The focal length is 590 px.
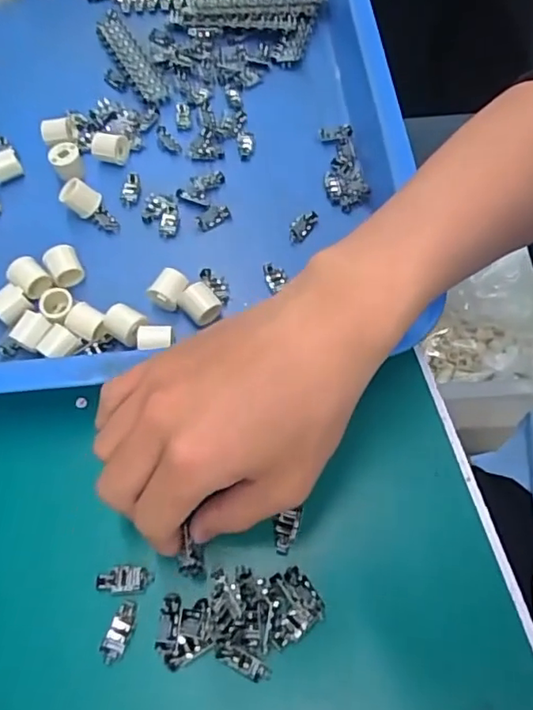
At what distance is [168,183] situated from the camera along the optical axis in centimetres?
39.6

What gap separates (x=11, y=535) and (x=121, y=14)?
16.52 inches

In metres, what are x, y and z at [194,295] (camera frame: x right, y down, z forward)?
(-0.041, -0.036, 0.342)

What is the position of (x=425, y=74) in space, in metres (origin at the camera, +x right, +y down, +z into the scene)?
(0.237, -0.417, 0.841)

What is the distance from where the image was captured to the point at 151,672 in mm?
298

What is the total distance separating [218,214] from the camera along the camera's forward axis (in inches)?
15.11

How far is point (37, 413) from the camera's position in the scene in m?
0.348

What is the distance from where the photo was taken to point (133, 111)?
42.8 cm

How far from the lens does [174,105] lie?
1.408 ft

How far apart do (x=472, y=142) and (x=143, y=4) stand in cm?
34.6

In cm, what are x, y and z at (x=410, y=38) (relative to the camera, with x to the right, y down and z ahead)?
(19.9, -43.6, 77.7)

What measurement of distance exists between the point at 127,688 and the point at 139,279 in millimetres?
223

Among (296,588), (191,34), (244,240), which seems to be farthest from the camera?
(191,34)

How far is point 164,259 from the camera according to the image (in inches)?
14.72

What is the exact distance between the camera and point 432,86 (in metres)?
0.865

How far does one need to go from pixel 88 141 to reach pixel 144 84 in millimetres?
64

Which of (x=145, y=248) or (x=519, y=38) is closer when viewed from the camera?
(x=145, y=248)

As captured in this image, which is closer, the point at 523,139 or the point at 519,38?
the point at 523,139

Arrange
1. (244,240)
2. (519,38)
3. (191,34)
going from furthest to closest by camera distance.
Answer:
1. (519,38)
2. (191,34)
3. (244,240)

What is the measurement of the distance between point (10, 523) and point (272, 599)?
148 millimetres

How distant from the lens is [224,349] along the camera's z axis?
0.835 feet

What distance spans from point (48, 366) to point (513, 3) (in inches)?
29.25

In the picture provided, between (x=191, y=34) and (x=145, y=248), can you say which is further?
(x=191, y=34)
